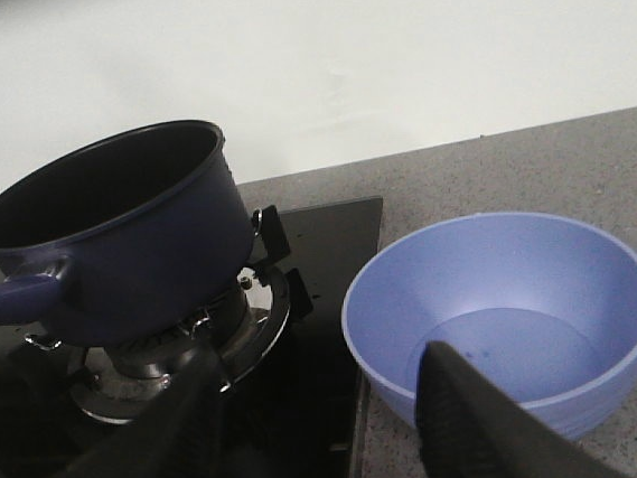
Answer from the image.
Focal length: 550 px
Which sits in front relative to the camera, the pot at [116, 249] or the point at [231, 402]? the pot at [116, 249]
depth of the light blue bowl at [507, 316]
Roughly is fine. 327 mm
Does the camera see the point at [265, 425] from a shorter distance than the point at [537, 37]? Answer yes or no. yes
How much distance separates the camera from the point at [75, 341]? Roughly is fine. 347 mm
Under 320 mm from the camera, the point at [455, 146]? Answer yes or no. no
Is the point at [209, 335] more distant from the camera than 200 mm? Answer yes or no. yes
